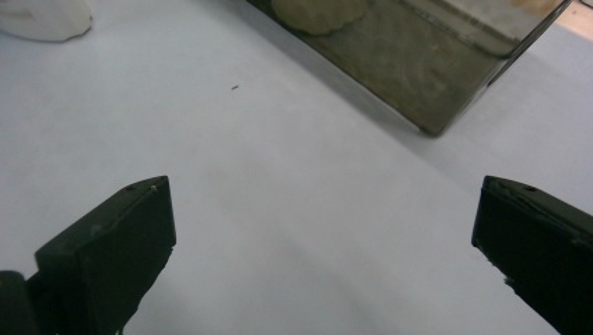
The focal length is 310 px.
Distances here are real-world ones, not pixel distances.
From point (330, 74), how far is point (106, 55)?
0.183 metres

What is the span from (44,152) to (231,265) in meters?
0.151

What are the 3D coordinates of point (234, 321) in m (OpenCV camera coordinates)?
(-0.033, 0.082, 0.160)

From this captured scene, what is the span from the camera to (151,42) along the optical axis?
255mm

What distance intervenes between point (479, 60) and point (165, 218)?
16.5 cm

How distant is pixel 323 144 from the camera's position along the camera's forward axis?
21.4cm

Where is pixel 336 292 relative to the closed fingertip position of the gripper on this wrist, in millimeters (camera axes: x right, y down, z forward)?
(14, 63, 57)

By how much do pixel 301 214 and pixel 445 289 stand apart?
0.304 feet

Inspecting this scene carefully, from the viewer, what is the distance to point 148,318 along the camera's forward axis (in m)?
0.159

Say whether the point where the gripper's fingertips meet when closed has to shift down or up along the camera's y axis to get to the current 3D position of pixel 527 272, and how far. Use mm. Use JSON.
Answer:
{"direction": "down", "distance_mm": 18}

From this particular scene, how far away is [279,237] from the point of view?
7.16 inches

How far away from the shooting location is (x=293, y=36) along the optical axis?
0.263 m

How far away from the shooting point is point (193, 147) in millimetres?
208

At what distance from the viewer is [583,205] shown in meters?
0.199

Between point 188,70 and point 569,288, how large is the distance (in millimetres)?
251

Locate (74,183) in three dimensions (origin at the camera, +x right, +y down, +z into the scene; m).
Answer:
(-0.141, 0.011, 0.193)

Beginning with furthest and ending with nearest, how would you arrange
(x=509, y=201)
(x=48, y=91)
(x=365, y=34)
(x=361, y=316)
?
1. (x=48, y=91)
2. (x=365, y=34)
3. (x=361, y=316)
4. (x=509, y=201)

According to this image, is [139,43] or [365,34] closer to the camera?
[365,34]

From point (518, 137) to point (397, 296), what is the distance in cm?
15.3

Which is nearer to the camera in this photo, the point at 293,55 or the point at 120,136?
the point at 120,136

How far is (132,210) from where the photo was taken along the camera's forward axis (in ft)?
0.222

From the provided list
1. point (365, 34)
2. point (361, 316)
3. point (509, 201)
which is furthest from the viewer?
point (365, 34)

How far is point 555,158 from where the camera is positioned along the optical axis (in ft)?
0.707

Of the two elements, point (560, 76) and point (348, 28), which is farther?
point (560, 76)

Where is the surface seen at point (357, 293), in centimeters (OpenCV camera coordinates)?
(3.4, 7.1, 16.9)

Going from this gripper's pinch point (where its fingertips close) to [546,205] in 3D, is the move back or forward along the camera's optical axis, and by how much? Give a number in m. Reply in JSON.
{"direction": "back", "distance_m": 0.046}

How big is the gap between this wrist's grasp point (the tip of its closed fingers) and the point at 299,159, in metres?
0.096
